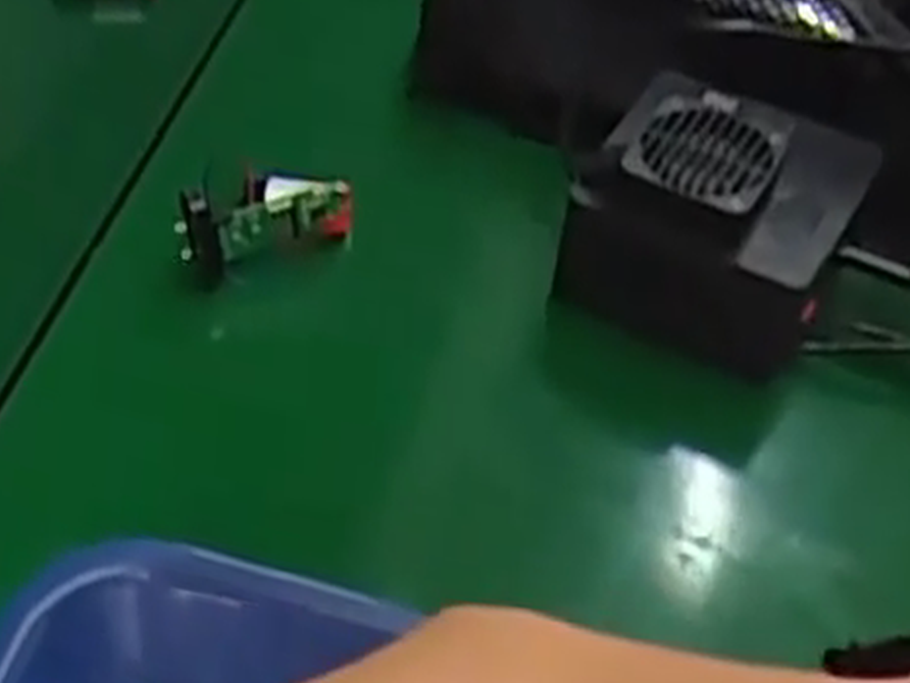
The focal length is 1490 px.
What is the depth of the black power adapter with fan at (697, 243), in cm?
46.6
